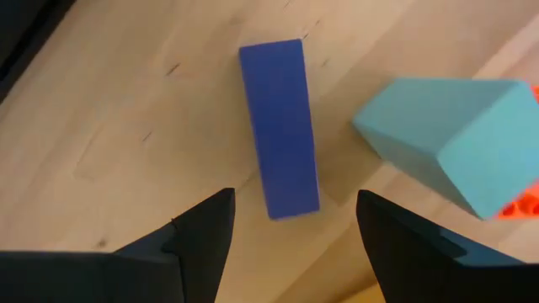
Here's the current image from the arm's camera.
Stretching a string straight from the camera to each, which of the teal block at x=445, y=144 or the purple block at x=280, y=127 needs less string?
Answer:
the teal block
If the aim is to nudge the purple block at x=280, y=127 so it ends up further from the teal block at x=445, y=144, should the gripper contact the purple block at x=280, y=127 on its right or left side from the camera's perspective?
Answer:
right
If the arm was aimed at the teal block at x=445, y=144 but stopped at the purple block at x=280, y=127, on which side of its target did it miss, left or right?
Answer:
left
